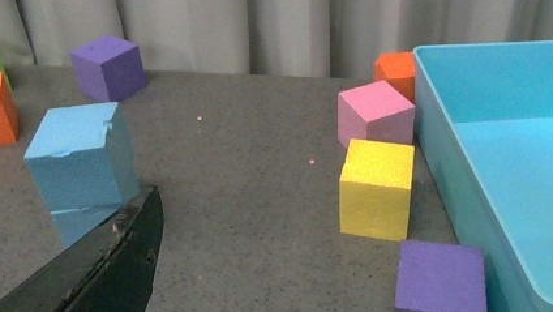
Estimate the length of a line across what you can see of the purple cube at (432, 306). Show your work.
Real size ≈ 5.7 cm
Opposite edges: (395, 303), (486, 311)
Size in the image = √((486 − 395)² + (311 − 303)²) = 91 px
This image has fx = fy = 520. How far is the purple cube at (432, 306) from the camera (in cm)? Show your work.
Distance from the camera = focal length × real size / size in the image = 520 × 5.7 / 91 = 32.6 cm
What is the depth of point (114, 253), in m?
0.079
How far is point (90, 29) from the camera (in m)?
0.687
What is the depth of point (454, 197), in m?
0.445
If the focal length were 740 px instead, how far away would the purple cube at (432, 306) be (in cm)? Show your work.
Distance from the camera = focal length × real size / size in the image = 740 × 5.7 / 91 = 46.4 cm
